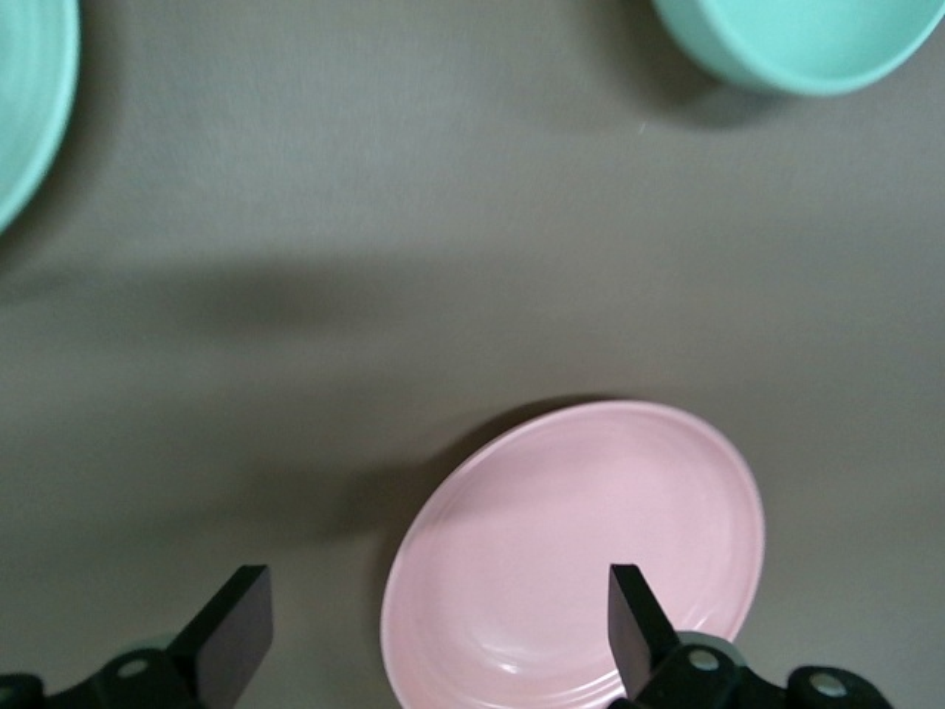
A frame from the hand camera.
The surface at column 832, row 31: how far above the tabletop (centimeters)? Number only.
2.0
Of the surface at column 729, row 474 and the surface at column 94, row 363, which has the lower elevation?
surface at column 94, row 363
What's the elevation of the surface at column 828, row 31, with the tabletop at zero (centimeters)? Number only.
1.9
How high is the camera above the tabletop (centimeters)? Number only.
23.5
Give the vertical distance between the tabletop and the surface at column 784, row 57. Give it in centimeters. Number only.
1.7
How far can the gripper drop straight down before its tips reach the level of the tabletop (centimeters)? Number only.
9.5
